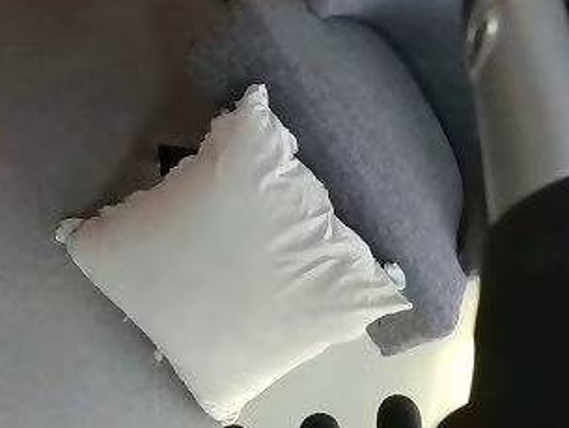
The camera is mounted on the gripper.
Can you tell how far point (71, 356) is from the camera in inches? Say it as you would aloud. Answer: Thirty-two inches.
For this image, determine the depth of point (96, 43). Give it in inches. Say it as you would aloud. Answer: Forty-five inches.
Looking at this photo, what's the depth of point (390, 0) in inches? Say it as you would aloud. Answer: Forty-five inches.
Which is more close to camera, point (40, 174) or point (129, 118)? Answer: Point (40, 174).
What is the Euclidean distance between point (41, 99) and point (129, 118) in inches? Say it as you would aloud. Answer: Six inches.
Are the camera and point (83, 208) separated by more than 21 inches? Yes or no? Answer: Yes.
